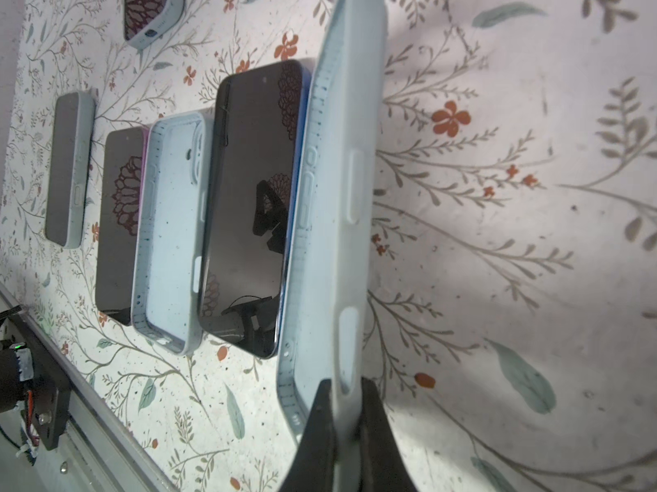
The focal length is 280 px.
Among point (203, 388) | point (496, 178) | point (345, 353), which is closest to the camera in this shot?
point (345, 353)

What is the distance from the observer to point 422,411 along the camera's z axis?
0.366 feet

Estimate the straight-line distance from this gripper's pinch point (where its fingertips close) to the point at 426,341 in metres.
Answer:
0.039

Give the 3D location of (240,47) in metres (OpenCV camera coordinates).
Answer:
(-0.056, -0.120, 0.178)

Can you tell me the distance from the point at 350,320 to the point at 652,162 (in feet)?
0.332

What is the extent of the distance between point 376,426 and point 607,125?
112mm

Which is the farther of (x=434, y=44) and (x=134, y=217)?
(x=134, y=217)

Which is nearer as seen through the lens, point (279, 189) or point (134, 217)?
point (279, 189)

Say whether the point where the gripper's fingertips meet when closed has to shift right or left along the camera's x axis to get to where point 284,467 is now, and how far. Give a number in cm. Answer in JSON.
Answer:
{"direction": "left", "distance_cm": 2.9}

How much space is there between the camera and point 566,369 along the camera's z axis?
0.282 ft

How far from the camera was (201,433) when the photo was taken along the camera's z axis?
0.619ft

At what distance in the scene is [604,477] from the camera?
81 millimetres

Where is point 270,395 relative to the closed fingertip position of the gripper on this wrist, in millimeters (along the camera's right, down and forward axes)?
(-38, 29, 61)

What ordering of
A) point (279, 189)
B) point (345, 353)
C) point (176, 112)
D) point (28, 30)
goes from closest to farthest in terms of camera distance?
point (345, 353) → point (279, 189) → point (176, 112) → point (28, 30)

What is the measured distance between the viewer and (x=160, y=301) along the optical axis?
0.687ft

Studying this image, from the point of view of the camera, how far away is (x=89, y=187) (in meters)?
0.297

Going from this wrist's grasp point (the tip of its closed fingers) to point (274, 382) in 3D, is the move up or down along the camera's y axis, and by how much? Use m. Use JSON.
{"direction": "down", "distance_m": 0.022}

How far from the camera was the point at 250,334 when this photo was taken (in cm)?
15.0

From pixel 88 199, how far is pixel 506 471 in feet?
1.266

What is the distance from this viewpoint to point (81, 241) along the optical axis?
0.303 m

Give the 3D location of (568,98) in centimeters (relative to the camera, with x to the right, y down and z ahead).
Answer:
(8.2, -4.7, 8.6)

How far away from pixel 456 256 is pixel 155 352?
0.226 m

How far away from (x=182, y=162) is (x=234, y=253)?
8.8 centimetres

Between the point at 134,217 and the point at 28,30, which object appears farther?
the point at 28,30

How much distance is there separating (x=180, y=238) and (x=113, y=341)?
136mm

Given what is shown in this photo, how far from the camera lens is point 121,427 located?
24.6 cm

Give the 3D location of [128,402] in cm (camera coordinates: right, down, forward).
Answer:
(-16.2, 11.9, 24.0)
